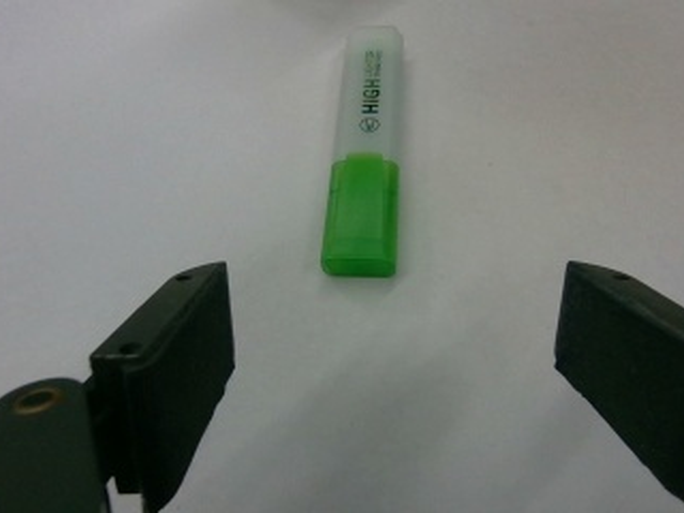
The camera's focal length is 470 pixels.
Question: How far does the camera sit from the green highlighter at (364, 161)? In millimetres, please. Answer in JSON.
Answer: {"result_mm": 170}

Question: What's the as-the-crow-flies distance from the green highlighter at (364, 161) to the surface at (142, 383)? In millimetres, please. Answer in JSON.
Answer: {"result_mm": 123}

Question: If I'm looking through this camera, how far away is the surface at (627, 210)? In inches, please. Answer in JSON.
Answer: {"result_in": 6.5}

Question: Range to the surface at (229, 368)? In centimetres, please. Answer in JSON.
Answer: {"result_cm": 9.8}

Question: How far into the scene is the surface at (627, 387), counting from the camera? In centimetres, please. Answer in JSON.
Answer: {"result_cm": 7.8}

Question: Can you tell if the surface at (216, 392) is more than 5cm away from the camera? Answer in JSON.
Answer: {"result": true}

